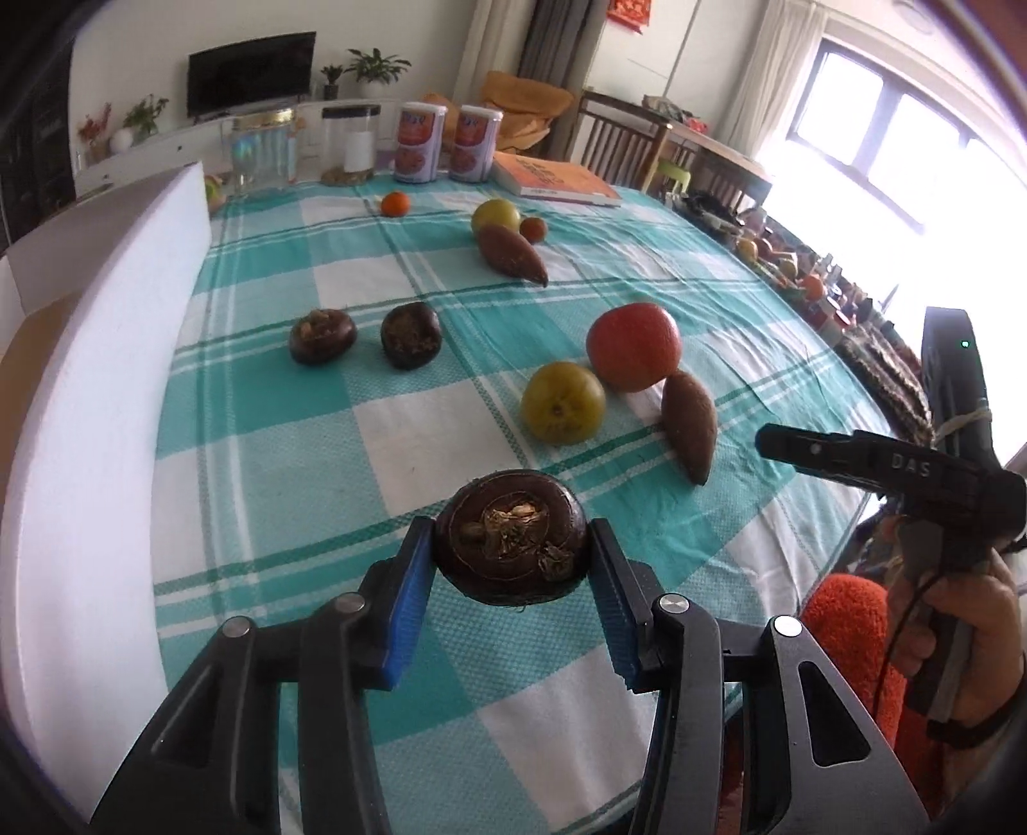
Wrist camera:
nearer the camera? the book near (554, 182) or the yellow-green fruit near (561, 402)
The yellow-green fruit, it seems.
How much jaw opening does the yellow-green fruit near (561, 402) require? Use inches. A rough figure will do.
Just about 2 inches.
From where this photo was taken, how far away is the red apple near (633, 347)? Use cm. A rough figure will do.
That's 25 centimetres.
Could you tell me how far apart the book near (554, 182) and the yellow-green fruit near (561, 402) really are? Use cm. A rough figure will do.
Roughly 49 centimetres.
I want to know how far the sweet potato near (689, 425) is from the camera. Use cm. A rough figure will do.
24 centimetres, roughly.
